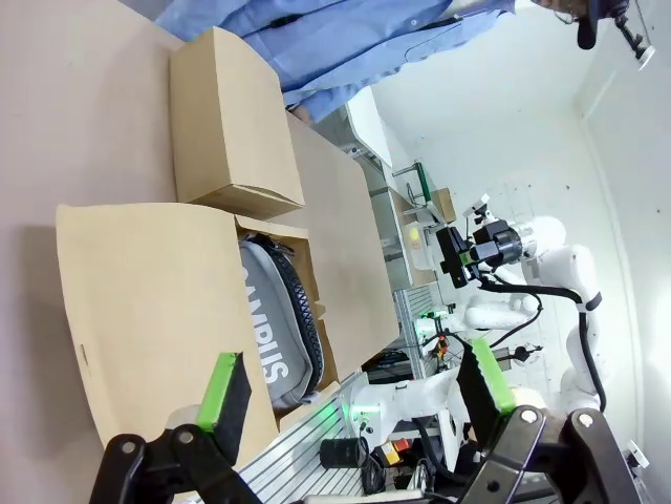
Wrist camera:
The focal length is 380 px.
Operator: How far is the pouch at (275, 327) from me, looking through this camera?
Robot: 45.1 centimeters
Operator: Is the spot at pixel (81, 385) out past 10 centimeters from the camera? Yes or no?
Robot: Yes
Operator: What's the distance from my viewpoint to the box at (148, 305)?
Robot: 27.5 centimeters
